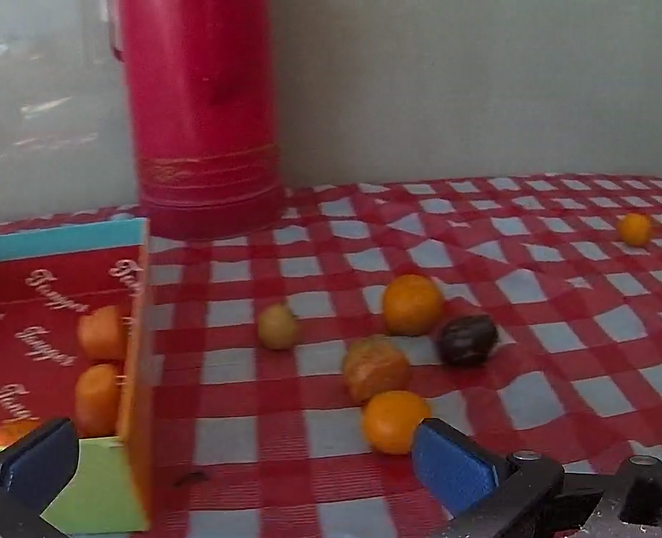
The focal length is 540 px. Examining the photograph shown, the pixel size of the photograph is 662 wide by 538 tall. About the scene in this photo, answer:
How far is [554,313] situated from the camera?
361mm

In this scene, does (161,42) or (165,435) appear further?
(161,42)

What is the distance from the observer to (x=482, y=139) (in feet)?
2.126

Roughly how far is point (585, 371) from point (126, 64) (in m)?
0.440

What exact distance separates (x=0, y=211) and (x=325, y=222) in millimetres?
401

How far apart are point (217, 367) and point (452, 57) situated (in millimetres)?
479

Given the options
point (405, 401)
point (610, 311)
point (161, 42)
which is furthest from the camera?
point (161, 42)

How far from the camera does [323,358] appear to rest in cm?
31.6

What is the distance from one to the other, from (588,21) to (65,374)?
0.717m

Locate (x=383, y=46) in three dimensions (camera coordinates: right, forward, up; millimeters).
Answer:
(67, 580, 255)

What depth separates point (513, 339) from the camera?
1.092 ft

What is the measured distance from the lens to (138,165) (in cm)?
47.7

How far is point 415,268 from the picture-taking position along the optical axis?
0.420 metres

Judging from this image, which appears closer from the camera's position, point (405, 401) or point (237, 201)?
point (405, 401)

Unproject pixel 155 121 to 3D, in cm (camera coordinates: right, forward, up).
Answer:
(-15.1, 44.3, 13.2)

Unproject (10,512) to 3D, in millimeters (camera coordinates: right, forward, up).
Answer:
(-49, 66, -38)

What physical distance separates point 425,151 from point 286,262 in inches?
11.54

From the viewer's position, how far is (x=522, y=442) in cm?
24.8

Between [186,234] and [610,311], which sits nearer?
[610,311]

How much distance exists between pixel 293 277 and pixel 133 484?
24.6 centimetres

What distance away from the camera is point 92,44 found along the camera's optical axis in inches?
20.25

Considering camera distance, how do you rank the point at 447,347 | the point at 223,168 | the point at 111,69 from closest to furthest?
the point at 447,347 < the point at 223,168 < the point at 111,69

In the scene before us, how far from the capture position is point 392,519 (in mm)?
207
